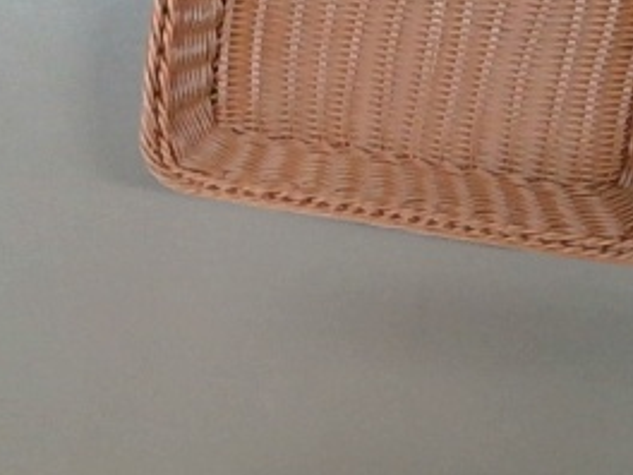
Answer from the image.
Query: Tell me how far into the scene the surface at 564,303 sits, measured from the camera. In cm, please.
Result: 63.9cm
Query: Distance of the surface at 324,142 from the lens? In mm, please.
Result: 611mm
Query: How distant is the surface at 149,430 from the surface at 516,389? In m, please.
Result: 0.256m
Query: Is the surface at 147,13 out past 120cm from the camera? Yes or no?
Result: No
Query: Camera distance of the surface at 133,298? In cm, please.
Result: 63.2cm
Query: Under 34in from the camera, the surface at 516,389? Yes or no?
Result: Yes
